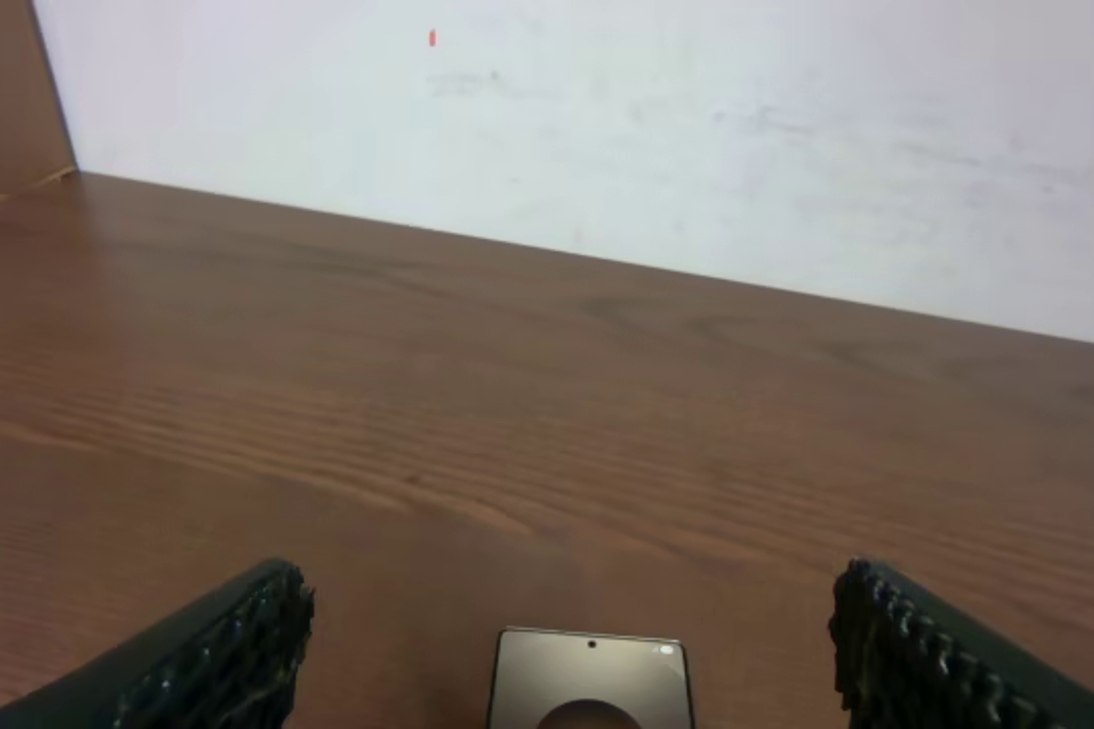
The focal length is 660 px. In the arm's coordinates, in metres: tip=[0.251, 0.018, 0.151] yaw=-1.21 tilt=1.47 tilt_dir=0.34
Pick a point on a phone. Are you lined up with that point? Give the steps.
Phone: pixel (578, 679)
Spot straight below the gripper: below the image
Gap right in the image ≈ 0.022 m
Gap up in the image ≈ 0.085 m
Image right, in the arm's axes = (cos(yaw), sin(yaw)) = (cos(-1.21), sin(-1.21)) = (0.353, -0.936)
Image up, in the arm's axes = (-sin(yaw), cos(yaw)) = (0.936, 0.353)
Move = gap right * image right + gap up * image up = 0.022 * (0.353, -0.936) + 0.085 * (0.936, 0.353) = (0.087, 0.009) m
New position = tip + move = (0.251, 0.018) + (0.087, 0.009) = (0.338, 0.027) m
Distance to move = sqrt(0.087^2 + 0.009^2) = 0.087 m
Lined up (within 0.02 m)? 0.087 >= 0.02, so no
